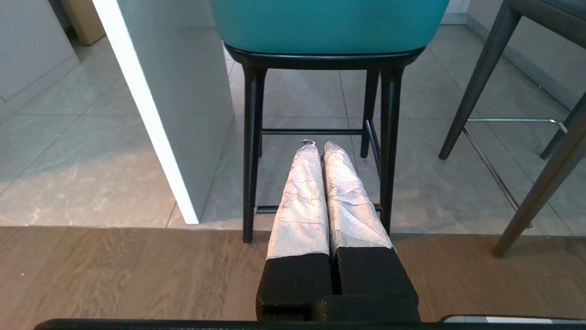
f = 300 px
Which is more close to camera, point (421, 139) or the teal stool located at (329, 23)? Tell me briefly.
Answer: The teal stool located at (329, 23) is closer to the camera.
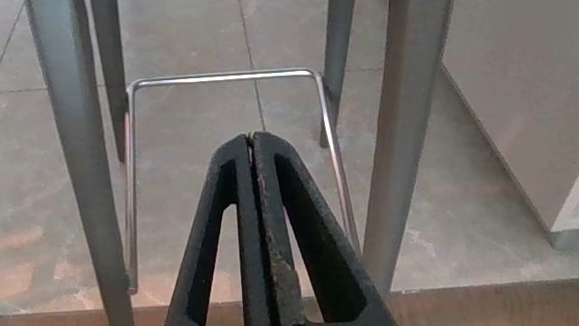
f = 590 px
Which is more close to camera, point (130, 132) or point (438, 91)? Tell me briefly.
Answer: Point (130, 132) is closer to the camera.
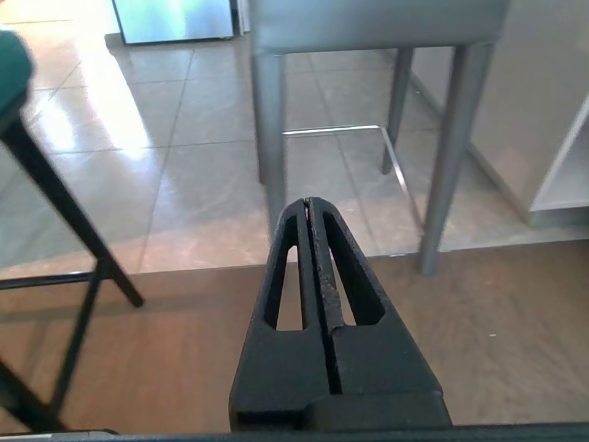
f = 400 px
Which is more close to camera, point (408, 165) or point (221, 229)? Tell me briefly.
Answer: Point (221, 229) is closer to the camera.
